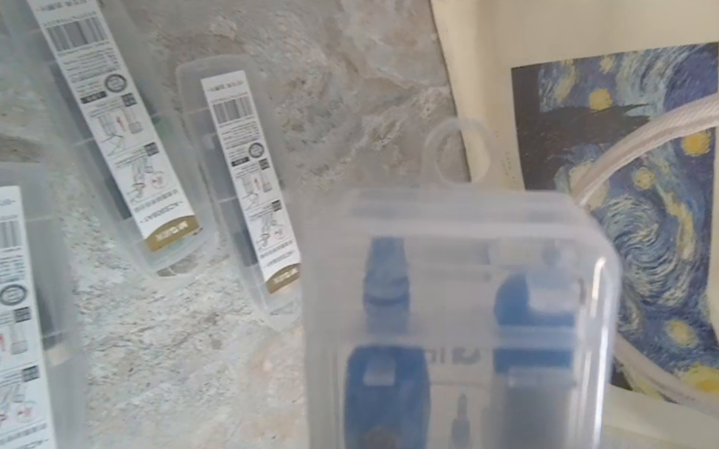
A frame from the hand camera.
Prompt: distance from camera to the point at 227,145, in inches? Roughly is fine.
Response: 11 in.

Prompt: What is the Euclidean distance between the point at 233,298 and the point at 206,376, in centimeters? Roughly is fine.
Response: 4 cm.

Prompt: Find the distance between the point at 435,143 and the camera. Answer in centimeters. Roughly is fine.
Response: 39 cm.

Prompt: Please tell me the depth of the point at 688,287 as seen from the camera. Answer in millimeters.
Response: 279 mm.

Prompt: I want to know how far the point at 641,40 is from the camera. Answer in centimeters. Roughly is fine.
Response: 28 cm.

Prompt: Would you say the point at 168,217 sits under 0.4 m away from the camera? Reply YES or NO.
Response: YES.

